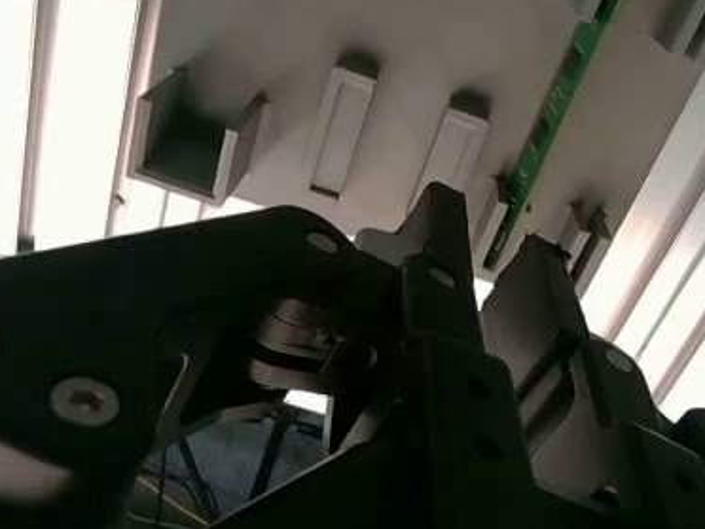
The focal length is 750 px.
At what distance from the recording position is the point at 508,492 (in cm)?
7.8

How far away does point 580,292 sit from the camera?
0.32 meters

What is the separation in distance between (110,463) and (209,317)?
0.094 feet

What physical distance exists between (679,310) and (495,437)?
0.29 metres

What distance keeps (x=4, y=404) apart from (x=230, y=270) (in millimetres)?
36

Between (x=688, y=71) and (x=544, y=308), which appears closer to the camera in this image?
(x=544, y=308)

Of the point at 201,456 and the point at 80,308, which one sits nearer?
the point at 80,308

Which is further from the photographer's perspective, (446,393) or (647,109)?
(647,109)

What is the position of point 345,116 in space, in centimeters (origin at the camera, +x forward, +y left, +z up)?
(30.5, 0.2, 5.9)

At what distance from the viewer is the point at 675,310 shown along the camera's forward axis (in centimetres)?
34.4

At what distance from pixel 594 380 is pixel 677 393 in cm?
28.7

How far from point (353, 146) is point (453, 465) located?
0.24 metres

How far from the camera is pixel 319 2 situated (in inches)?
11.55

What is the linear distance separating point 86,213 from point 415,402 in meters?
0.30

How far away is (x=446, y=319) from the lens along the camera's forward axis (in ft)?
0.36

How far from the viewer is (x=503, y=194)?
305mm

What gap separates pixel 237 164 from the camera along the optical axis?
0.30 m

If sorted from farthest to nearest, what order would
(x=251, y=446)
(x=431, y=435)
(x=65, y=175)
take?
(x=251, y=446)
(x=65, y=175)
(x=431, y=435)

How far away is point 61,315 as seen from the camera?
0.08 meters

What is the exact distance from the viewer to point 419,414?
3.41 inches

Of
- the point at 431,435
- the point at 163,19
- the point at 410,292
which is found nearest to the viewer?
the point at 431,435

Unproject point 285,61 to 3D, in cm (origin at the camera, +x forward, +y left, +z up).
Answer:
(30.6, 2.6, 8.1)

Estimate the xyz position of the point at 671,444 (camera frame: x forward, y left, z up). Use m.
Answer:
(0.095, -0.042, -0.024)
